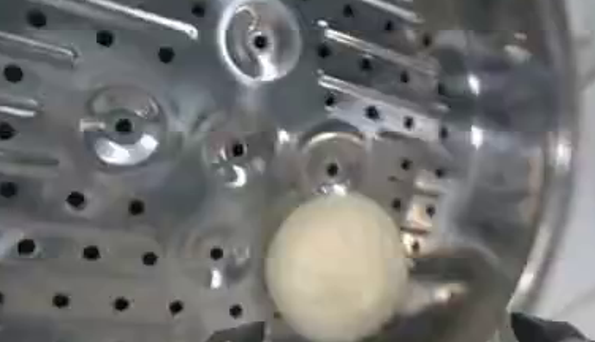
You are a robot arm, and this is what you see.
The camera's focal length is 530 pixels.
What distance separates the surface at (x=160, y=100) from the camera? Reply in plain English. Approximately 9.6 inches.
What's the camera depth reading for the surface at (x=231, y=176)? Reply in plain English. That's 10.1 inches.
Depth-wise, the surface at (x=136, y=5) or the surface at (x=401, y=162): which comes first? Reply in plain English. The surface at (x=136, y=5), by the look of it.
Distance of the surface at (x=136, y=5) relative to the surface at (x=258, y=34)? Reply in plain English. Just about 2.1 inches.
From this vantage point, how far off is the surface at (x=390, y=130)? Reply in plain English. About 11.3 inches.
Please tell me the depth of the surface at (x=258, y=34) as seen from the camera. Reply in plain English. It's roughly 10.1 inches from the lens.
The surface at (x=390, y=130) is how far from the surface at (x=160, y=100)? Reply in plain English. Best guess: 4.7 inches.
